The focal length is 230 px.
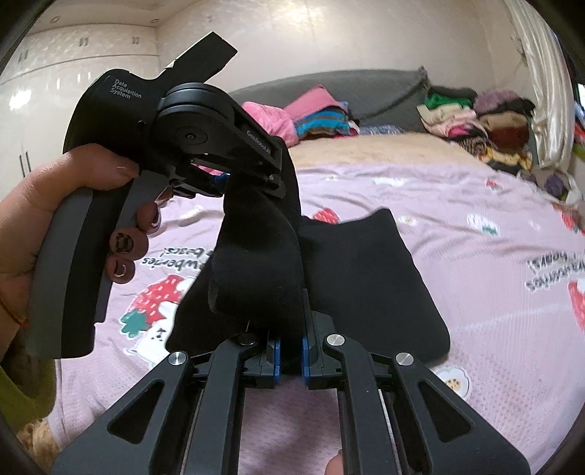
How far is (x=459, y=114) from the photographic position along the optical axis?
1003 millimetres

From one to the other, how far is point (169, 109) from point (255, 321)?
9.5 centimetres

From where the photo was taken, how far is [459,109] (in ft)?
3.278

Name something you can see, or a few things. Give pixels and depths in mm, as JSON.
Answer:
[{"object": "grey headboard", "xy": [366, 91], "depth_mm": 1550}, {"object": "flat sock", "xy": [369, 270], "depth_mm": 211}, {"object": "blanket", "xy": [475, 292], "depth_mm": 173}]

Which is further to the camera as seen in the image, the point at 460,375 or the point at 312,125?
the point at 312,125

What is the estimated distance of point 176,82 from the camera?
0.080m

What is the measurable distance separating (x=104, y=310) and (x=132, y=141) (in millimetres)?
78

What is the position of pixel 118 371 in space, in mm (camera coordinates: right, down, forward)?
(-177, 136, 149)

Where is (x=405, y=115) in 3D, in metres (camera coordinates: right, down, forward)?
(0.978, -1.060, 1.510)

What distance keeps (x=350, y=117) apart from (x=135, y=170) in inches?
77.28

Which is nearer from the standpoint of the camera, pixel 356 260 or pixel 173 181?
pixel 173 181

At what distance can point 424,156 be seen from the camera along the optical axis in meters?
0.756

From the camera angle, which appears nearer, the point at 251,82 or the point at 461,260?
the point at 461,260

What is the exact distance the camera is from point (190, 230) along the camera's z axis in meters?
0.410

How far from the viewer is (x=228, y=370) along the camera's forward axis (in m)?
0.061

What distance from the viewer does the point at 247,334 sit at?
0.271ft

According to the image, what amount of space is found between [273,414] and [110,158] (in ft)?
0.588

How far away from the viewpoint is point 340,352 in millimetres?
70
